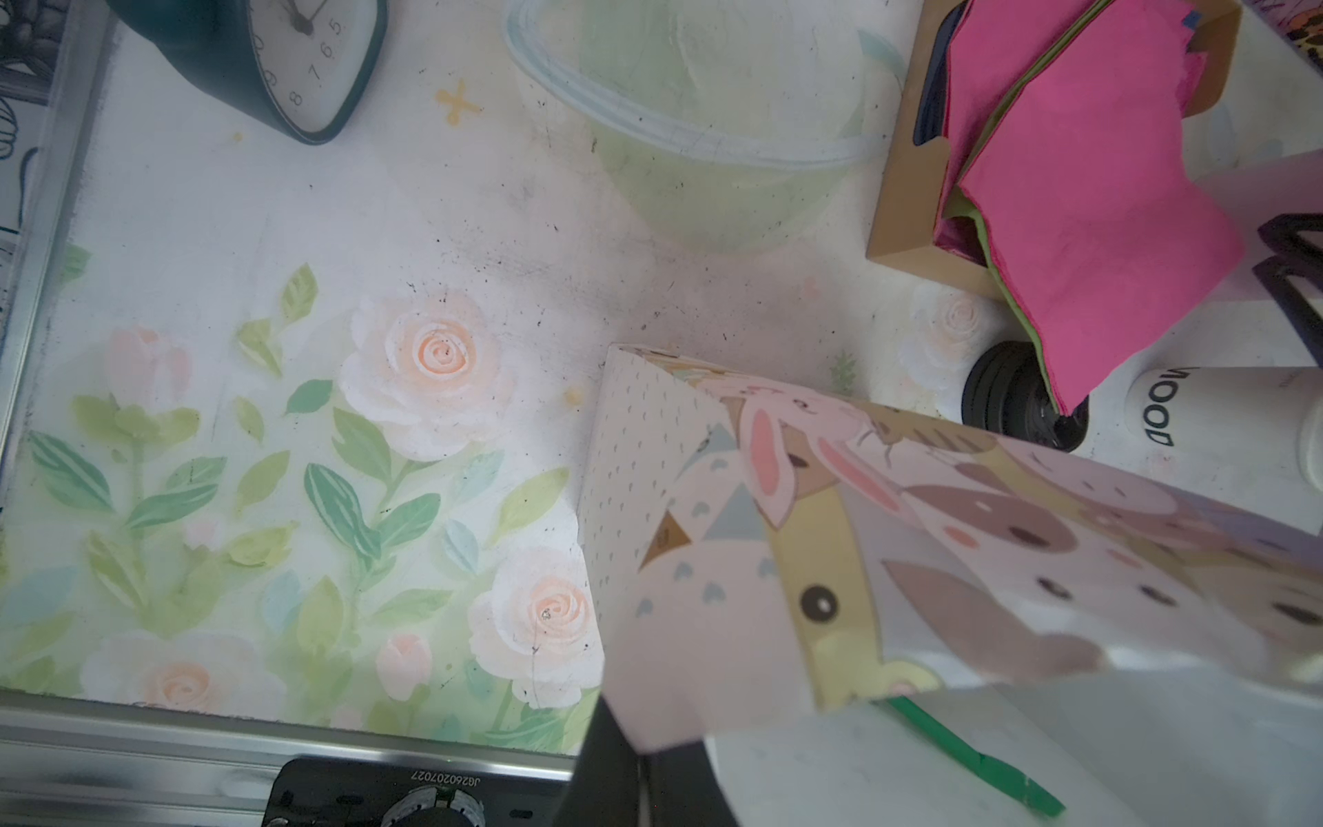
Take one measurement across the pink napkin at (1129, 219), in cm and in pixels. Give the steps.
Actual span: about 20.0 cm
Edges: (1057, 58), (1175, 322)
Span in pixels = sqrt((1175 - 1057)^2 + (322 - 58)^2) = 289 px
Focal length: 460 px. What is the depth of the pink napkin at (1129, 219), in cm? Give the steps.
Depth = focal length * actual span / span in pixels = 460 * 20.0 / 289 = 31.8 cm
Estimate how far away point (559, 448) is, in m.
0.300
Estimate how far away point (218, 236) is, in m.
0.242
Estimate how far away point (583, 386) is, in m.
0.299
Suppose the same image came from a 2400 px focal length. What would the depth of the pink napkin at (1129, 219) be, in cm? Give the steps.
Depth = focal length * actual span / span in pixels = 2400 * 20.0 / 289 = 166.1 cm
